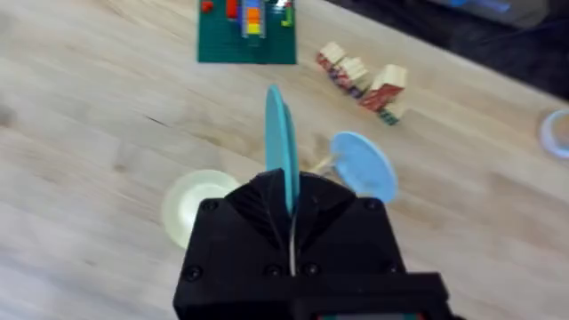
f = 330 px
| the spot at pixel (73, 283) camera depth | 41.8 centimetres |
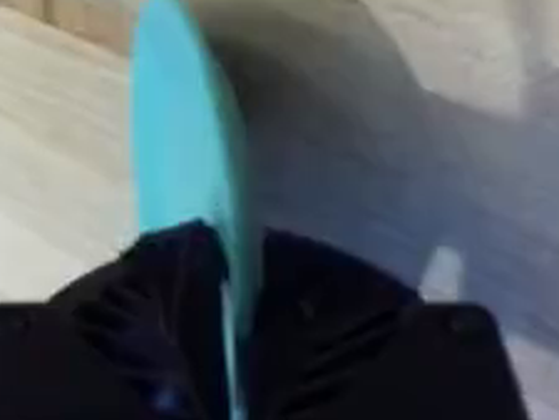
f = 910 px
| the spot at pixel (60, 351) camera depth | 14.1 centimetres |
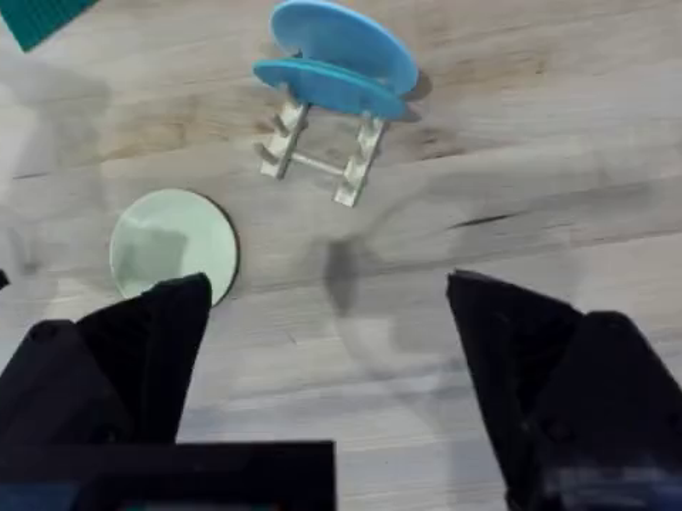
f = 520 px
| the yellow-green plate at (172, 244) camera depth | 45.3 centimetres |
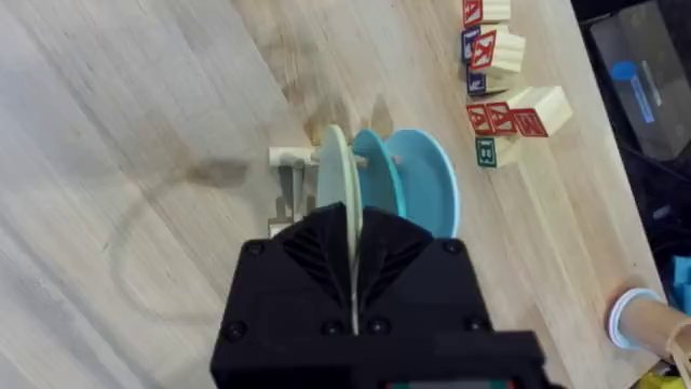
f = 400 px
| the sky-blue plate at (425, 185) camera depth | 29.0 centimetres |
